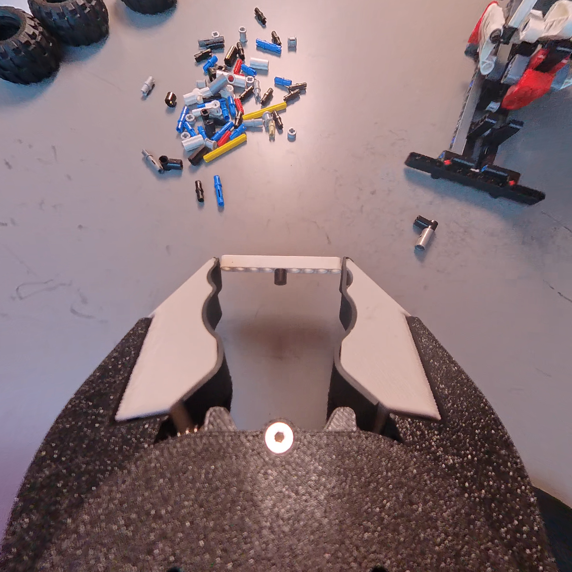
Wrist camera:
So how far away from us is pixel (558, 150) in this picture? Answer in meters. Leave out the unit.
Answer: 0.207
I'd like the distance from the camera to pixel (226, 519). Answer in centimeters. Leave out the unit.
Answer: 4.1
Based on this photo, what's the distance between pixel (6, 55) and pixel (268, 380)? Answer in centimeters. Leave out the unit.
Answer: 30.8
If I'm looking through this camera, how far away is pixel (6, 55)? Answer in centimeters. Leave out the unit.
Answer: 18.0
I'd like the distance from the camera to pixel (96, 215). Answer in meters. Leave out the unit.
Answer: 0.176
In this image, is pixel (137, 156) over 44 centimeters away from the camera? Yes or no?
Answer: No.
